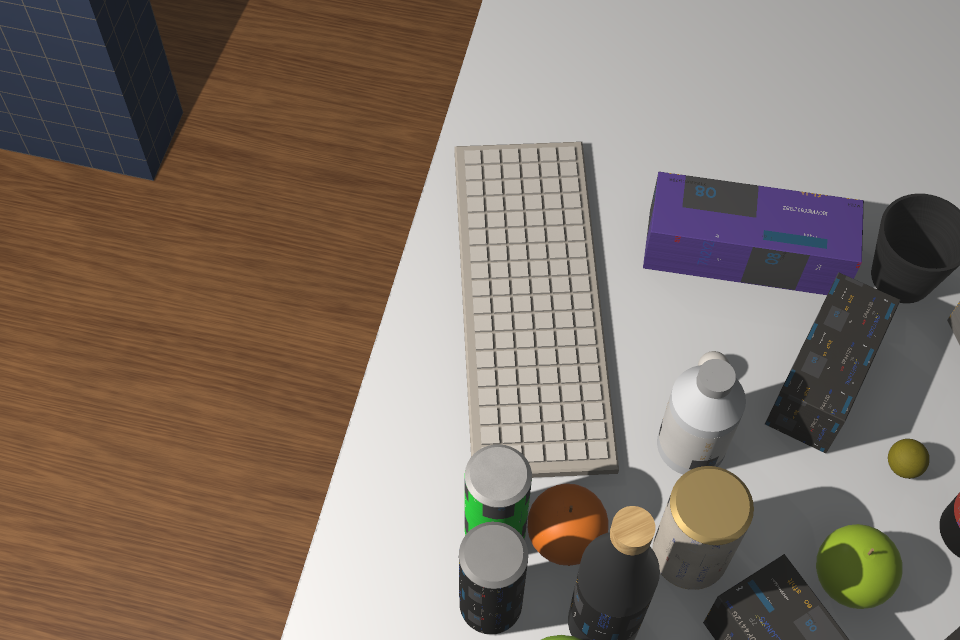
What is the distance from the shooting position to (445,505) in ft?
3.835

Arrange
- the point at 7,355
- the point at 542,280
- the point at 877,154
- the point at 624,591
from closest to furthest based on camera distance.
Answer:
the point at 624,591 < the point at 542,280 < the point at 877,154 < the point at 7,355

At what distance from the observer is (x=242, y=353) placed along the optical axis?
1.981 m

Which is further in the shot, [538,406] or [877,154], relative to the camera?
[877,154]

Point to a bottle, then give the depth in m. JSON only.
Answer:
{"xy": [616, 579], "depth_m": 0.964}

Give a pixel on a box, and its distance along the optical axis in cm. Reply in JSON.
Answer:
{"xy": [752, 233], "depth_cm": 123.0}

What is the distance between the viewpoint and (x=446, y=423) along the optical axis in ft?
3.961

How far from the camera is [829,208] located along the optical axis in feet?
4.084

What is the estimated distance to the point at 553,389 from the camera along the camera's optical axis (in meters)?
1.206

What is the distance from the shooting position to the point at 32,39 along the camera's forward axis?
1867mm

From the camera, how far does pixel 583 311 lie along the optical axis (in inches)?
49.03

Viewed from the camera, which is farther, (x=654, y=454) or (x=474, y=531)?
(x=654, y=454)

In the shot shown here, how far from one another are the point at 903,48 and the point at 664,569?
0.658 m

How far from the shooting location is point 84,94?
1956 mm

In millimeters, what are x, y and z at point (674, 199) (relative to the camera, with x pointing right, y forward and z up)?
(183, 1248, 113)

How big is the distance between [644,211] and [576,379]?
0.210 m

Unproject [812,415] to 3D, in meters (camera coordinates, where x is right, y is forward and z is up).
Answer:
(0.289, 1.154, -0.083)

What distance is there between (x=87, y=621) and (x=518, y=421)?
2.870 feet

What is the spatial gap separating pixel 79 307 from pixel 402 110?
24.02 inches
